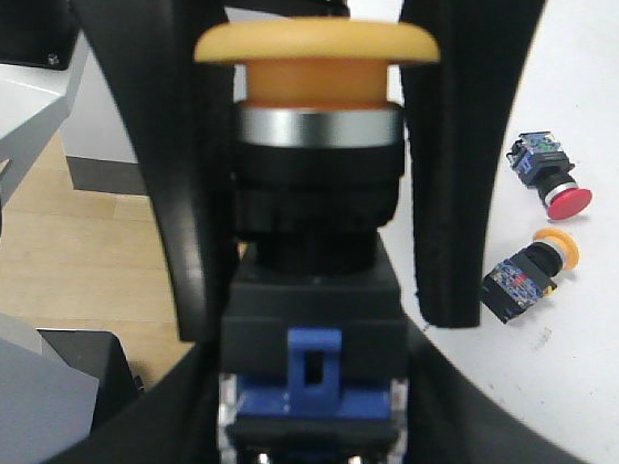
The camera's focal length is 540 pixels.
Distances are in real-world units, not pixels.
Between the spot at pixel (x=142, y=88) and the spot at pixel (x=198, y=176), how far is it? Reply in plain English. 0.015 meters or so.
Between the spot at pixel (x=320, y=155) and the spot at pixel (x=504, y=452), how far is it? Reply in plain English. 0.045 meters or so.
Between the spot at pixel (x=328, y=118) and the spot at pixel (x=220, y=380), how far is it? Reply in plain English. 0.042 meters or so.
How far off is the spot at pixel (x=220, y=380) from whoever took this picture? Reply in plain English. Estimated at 0.083 meters.
